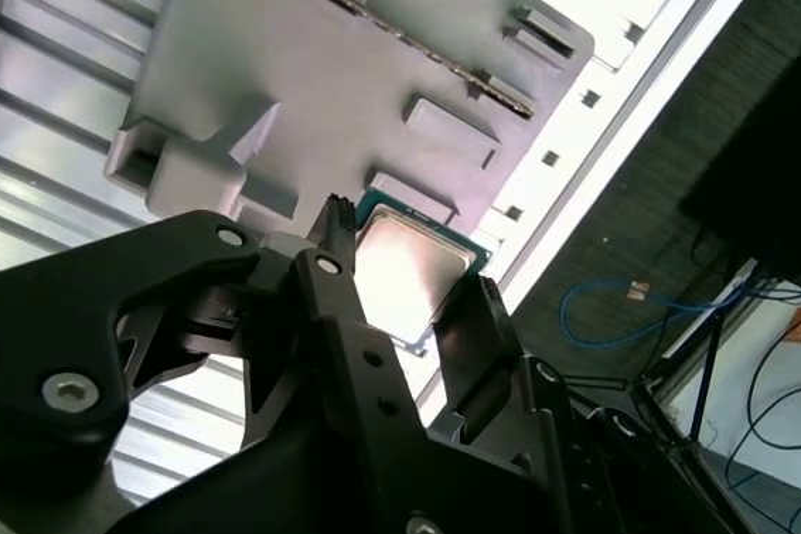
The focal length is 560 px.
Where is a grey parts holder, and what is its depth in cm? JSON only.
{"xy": [299, 85], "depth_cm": 31.6}
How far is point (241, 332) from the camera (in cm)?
10.8
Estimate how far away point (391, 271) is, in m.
0.149
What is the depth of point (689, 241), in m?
1.279
